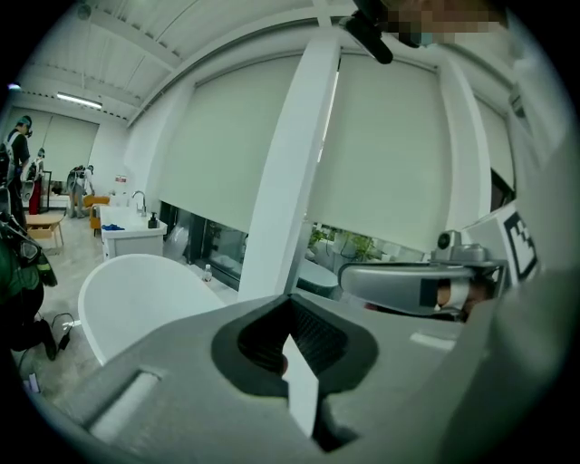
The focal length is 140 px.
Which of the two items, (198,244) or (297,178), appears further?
(198,244)

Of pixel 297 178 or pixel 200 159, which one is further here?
pixel 200 159

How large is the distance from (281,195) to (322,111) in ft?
1.64

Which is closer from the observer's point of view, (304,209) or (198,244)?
(304,209)

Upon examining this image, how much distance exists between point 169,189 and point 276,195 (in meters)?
1.39

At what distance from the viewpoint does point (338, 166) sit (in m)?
0.68

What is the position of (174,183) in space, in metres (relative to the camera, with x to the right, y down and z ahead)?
(-1.198, -0.490, 1.117)

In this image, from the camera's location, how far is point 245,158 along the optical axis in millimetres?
832

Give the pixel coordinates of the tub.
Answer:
[136,289]

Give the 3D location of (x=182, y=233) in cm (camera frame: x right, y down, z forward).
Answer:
(-118.7, 2.6, 127.3)

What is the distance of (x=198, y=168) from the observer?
3.237 ft

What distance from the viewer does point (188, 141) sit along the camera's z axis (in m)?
1.05

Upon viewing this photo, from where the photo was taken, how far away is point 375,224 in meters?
0.63

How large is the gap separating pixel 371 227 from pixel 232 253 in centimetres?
126.4

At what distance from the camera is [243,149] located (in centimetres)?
83.6

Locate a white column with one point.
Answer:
[290, 181]

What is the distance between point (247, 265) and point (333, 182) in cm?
63.2

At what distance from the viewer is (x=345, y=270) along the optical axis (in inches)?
4.49

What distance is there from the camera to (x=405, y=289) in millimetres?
83
